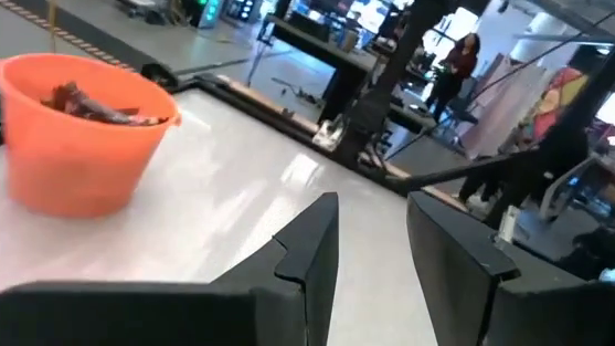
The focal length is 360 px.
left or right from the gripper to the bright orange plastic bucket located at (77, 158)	Left
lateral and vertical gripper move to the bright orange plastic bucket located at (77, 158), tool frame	Left 9.7 inches / down 2.3 inches
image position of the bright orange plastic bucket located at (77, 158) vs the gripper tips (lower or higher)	Higher
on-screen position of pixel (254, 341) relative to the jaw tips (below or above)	Below
